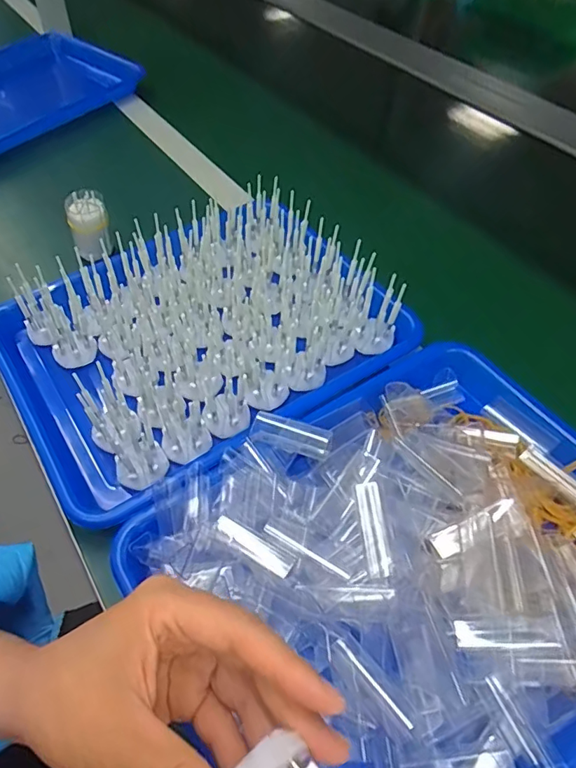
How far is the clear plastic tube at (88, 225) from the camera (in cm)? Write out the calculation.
Edges: (78, 190), (100, 258)
Actual size ≈ 7.5 cm
Size in pixels = √((100 − 78)² + (258 − 190)²) = 71 px
Focal length ≈ 500 px
Depth = focal length × actual size / size in pixels = 500 × 7.5 / 71 = 52.8 cm
